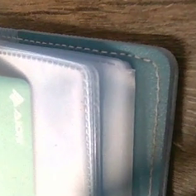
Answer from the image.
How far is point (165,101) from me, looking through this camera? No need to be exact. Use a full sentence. Seen from the camera, point (165,101) lies at a depth of 0.08 m.
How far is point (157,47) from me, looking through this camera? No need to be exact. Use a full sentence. Seen from the camera, point (157,47) lies at a depth of 0.08 m.
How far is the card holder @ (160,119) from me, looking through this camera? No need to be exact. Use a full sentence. Seen from the camera, the card holder @ (160,119) lies at a depth of 0.08 m.
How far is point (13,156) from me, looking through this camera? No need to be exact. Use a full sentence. Seen from the camera, point (13,156) lies at a depth of 0.10 m.
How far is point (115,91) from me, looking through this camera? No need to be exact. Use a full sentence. Seen from the camera, point (115,91) lies at a depth of 0.08 m.
